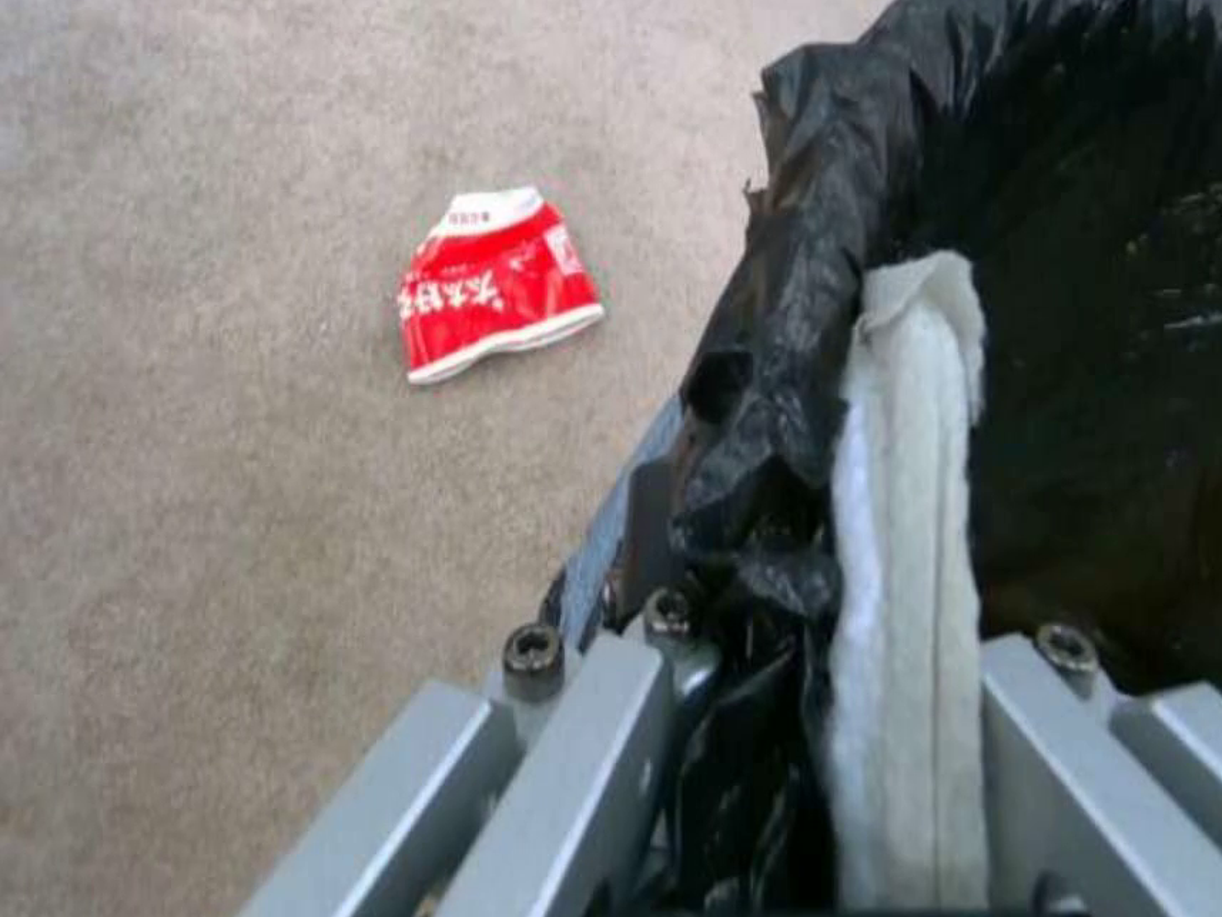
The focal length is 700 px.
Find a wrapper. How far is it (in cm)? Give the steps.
Pixel: (492, 285)
Edges: (398, 306), (574, 246)
Size in the image = √((574 − 398)² + (306 − 246)²) = 186 px
Actual size ≈ 14.5 cm
Depth = focal length × actual size / size in the image = 700 × 14.5 / 186 = 54.6 cm
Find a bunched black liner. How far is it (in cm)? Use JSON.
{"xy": [770, 414], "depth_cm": 9.1}
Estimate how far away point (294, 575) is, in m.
0.427
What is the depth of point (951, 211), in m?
0.148
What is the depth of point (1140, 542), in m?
0.214
